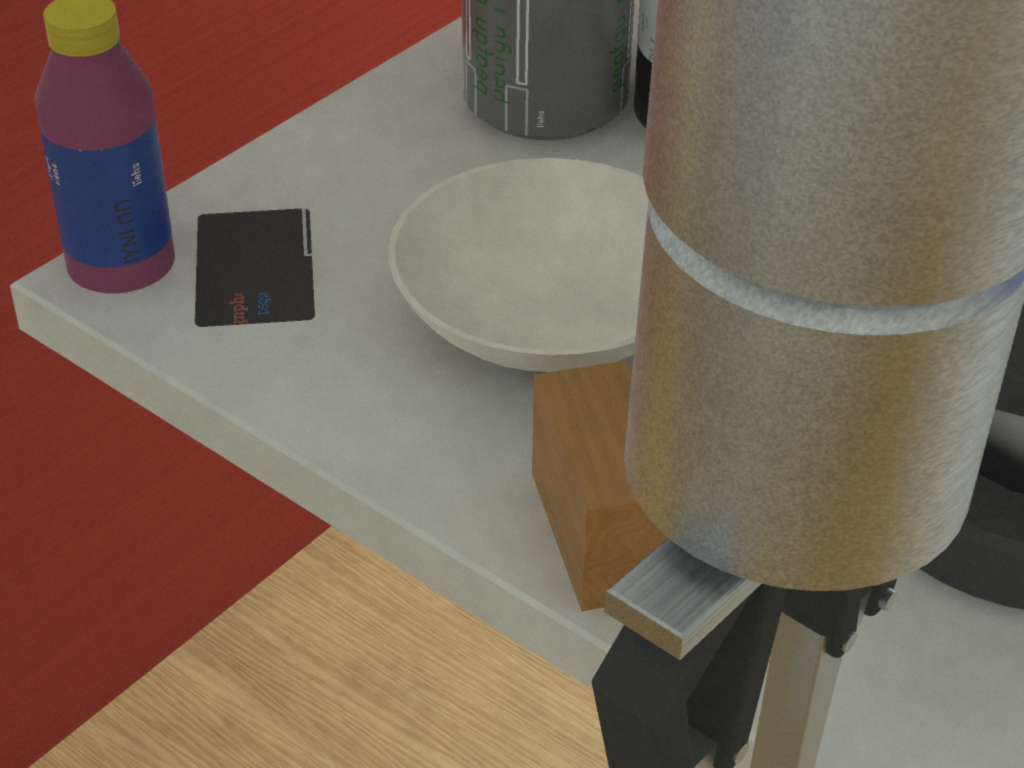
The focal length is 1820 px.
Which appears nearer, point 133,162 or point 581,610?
point 581,610

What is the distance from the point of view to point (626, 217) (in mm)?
847

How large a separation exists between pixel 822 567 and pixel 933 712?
392 mm

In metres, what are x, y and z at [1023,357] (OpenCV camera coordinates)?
(0.180, -0.009, 0.638)

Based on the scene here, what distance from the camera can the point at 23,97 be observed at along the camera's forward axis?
1254mm

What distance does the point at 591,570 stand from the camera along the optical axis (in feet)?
2.220

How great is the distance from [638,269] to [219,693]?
94.1cm

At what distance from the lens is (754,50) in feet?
0.774

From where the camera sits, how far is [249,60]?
4.663 ft

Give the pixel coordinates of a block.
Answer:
(589, 476)

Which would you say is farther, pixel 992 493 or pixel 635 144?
pixel 635 144

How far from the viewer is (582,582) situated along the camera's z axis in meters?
0.681

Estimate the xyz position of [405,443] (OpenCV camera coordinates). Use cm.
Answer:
(-4.5, 2.5, 76.0)

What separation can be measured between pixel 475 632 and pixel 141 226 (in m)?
0.955

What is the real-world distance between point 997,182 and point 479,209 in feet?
2.011

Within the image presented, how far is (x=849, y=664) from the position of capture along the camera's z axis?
672mm

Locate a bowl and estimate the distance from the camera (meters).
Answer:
[527, 261], 0.849 meters

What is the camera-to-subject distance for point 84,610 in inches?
61.29

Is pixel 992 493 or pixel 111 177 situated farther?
pixel 111 177
